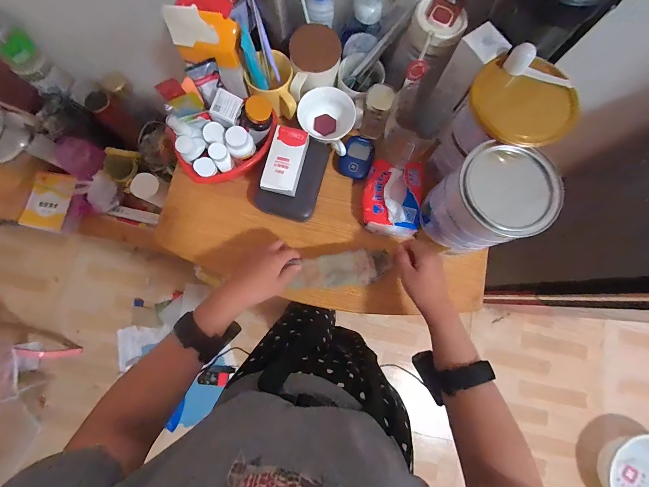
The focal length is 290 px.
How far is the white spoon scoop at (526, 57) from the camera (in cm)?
36.1
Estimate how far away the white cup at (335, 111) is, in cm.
52.5
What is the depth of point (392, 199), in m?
0.479
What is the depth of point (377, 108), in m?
0.497
